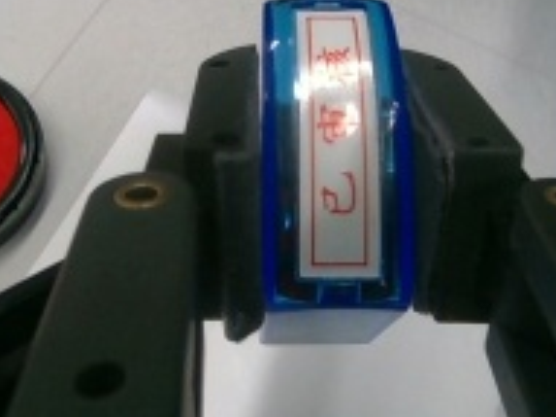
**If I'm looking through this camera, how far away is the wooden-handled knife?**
no wooden-handled knife visible

